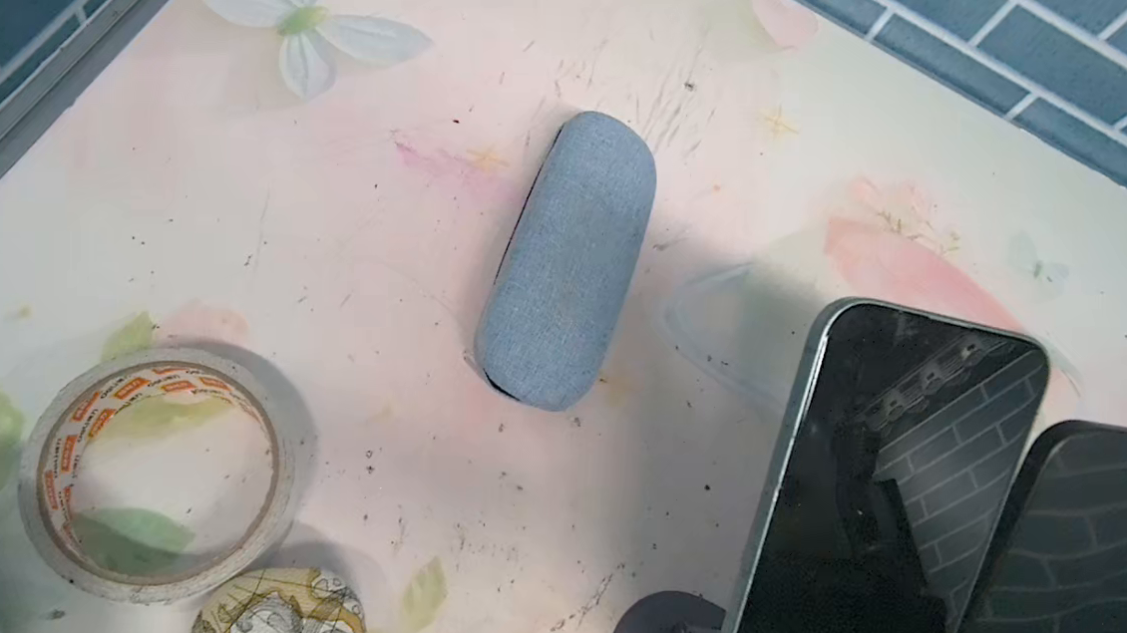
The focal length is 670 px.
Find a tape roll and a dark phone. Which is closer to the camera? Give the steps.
Tape roll: at (170, 378), depth ≈ 27.2 cm
Dark phone: at (1114, 506), depth ≈ 21.3 cm
Compare the depths: 21.3 < 27.2
Closer: dark phone
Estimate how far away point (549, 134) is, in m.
0.382
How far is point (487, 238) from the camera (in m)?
0.346
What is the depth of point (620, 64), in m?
0.415
